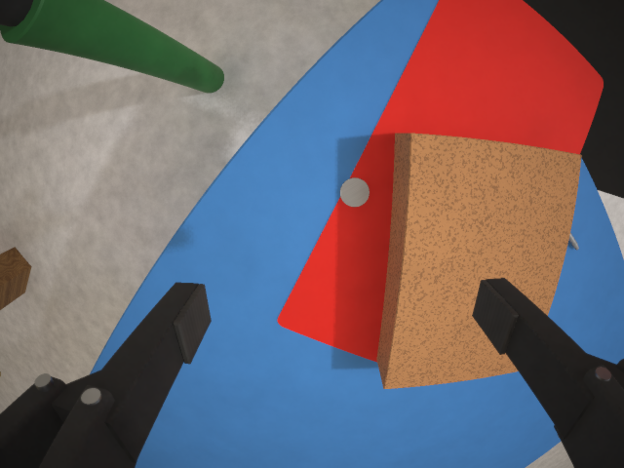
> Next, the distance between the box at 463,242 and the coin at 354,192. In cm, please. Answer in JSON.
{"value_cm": 9.5}
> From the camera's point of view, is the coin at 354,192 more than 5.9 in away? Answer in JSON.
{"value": true}
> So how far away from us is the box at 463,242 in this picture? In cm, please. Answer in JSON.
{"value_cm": 21.7}
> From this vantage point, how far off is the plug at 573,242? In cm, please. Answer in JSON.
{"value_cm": 25.7}
